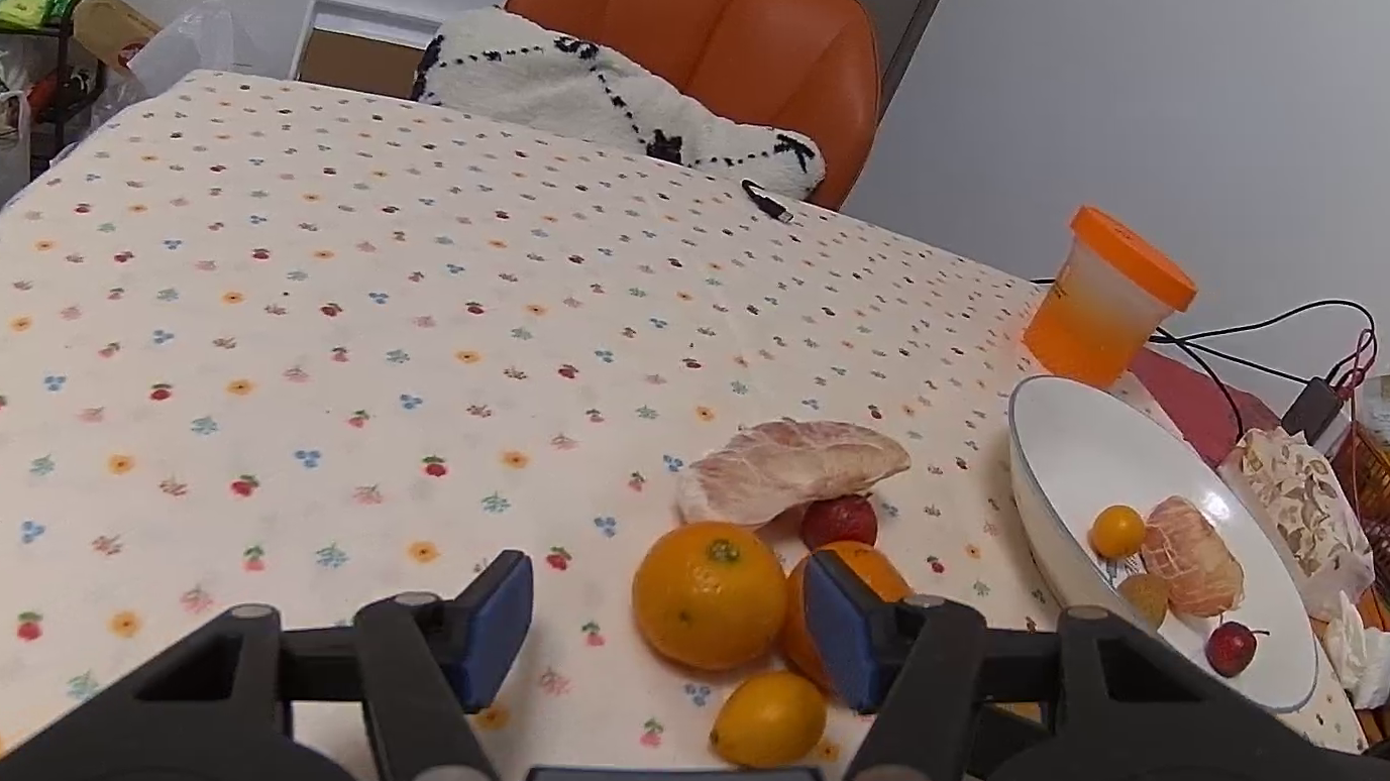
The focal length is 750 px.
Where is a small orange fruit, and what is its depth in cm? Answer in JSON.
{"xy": [710, 586], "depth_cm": 17.2}
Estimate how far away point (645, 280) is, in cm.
34.3
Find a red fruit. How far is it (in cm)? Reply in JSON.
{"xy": [839, 518], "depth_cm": 22.9}
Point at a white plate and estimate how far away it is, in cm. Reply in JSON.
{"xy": [1085, 454], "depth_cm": 33.8}
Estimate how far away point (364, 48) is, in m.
1.317
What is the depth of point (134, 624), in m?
0.130
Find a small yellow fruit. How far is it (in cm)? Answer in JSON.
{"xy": [771, 722], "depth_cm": 15.9}
